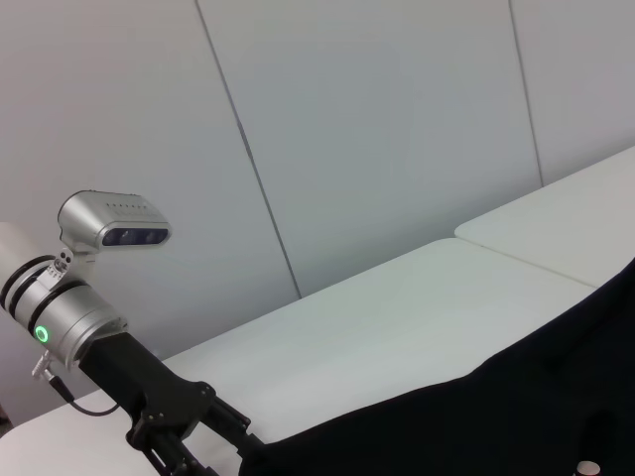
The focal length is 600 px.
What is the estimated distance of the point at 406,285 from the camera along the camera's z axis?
0.707m

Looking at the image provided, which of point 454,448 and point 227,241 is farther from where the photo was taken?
point 227,241

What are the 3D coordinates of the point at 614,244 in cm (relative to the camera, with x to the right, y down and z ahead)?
(31.1, 0.5, 64.7)

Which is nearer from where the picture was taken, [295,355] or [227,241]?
[295,355]

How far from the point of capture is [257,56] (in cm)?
72.4

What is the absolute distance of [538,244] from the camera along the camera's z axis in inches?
27.68

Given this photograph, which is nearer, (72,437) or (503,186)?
(72,437)

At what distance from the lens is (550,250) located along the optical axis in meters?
0.678

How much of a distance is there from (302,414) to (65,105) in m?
0.430

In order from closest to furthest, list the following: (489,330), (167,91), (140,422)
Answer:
(140,422)
(489,330)
(167,91)

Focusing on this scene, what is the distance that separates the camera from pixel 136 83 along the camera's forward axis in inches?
27.24

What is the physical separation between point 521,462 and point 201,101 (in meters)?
0.525

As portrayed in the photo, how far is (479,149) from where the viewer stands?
2.800 feet

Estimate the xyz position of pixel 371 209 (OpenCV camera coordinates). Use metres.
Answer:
(0.067, -0.042, 0.830)

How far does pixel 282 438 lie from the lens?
504 millimetres

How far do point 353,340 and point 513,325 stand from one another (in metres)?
0.159

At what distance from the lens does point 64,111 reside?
67.7 cm

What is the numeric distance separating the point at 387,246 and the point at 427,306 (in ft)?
0.725

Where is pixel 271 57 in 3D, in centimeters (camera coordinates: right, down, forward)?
(-6.3, -22.1, 72.9)

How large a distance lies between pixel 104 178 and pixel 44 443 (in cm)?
29.6

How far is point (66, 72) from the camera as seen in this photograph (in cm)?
66.7

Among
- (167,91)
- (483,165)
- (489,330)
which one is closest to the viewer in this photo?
(489,330)

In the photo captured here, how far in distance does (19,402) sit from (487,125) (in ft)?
2.331
